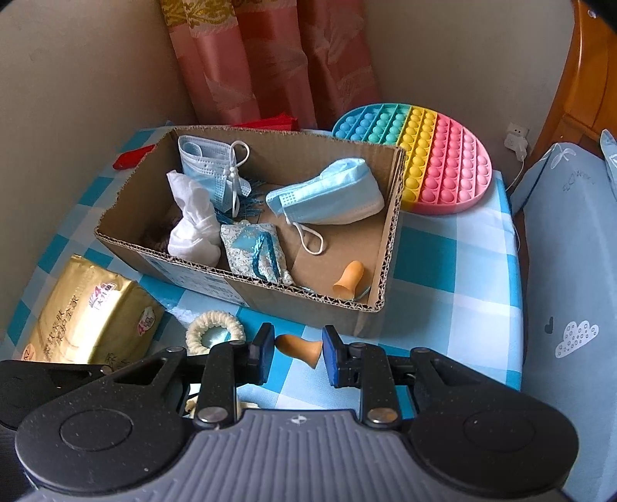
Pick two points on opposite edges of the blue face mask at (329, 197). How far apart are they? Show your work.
Real span ≈ 7.4 cm
Opposite edges: (292, 224), (369, 170)
Span in the image = √((369 - 292)² + (224 - 170)²) = 94 px
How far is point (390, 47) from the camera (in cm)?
68.2
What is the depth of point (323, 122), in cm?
62.0
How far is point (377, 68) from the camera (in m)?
0.763
